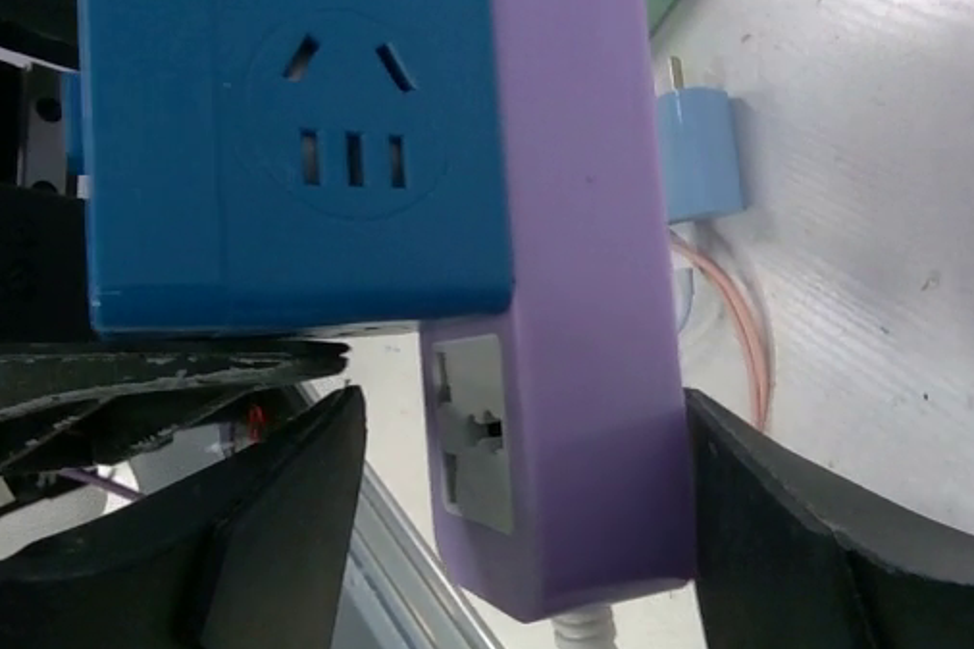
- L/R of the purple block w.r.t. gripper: right
